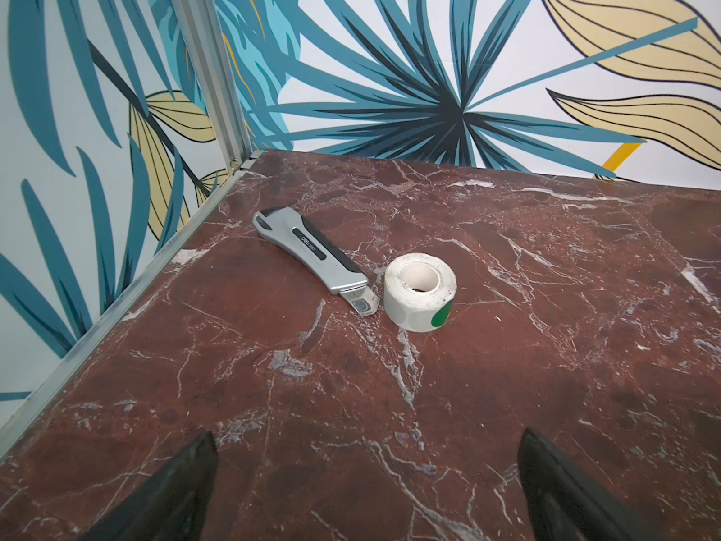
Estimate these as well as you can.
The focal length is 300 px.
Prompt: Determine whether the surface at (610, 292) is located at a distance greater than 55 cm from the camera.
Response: no

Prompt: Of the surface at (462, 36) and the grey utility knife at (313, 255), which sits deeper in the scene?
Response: surface at (462, 36)

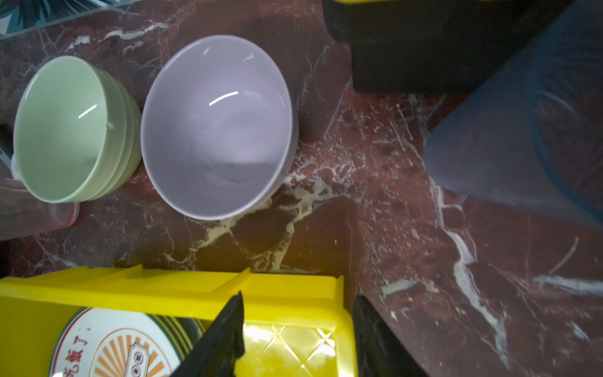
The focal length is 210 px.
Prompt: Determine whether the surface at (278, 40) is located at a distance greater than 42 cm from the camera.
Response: no

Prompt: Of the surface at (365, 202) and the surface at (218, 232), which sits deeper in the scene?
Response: surface at (218, 232)

